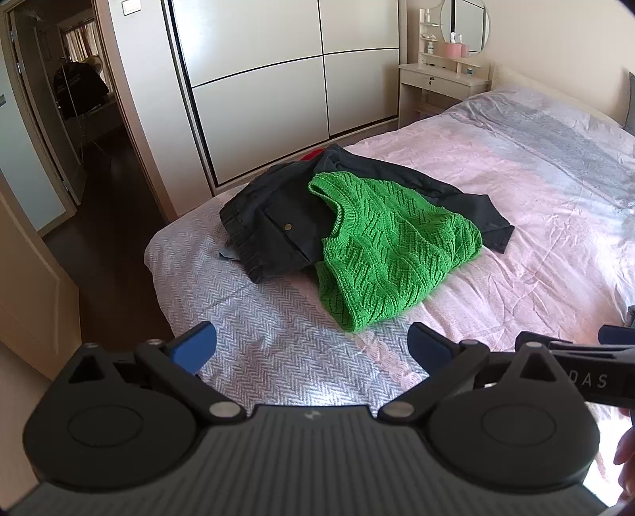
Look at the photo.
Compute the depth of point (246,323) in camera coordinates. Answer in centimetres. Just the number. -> 50
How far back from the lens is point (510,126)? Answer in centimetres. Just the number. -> 107
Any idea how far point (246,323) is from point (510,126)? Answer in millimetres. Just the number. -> 1390
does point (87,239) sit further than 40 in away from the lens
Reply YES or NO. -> YES
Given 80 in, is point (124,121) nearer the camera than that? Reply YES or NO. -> YES
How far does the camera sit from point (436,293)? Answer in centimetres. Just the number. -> 53
